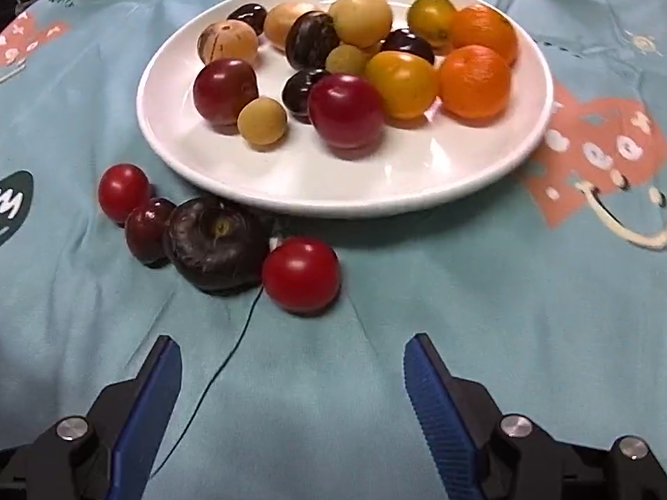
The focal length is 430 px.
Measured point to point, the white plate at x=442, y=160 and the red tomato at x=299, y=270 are 103 millimetres apart.
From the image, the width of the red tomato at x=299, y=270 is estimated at 31 millimetres.
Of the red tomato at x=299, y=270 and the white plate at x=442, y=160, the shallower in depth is the red tomato.
